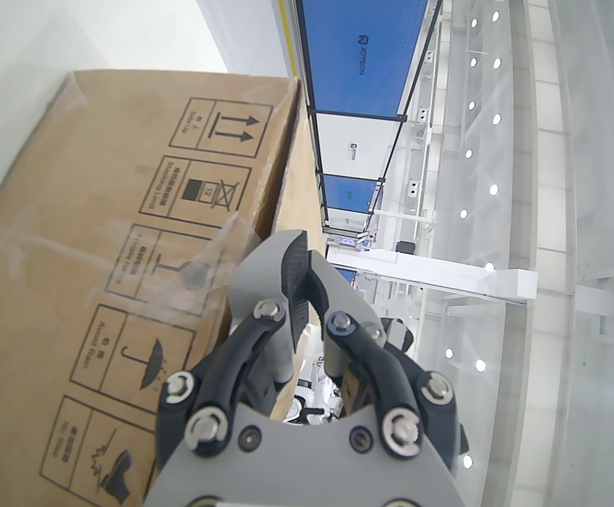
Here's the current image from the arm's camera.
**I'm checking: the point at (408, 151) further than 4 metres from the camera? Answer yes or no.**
yes

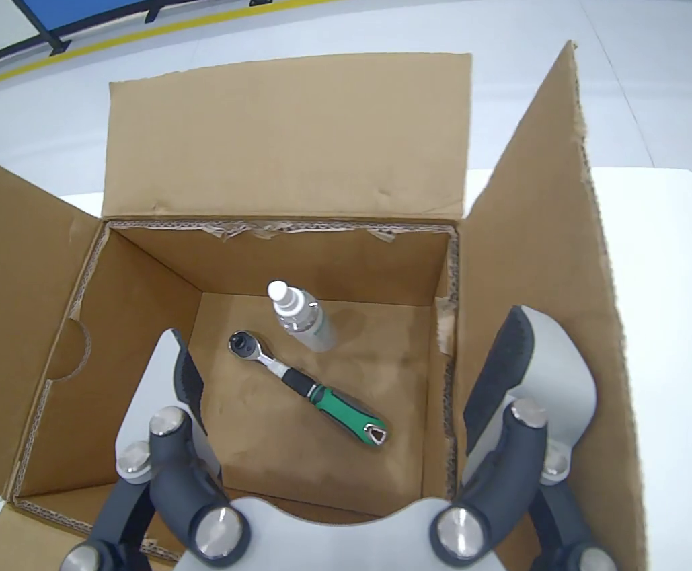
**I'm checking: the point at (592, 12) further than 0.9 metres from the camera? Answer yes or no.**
yes

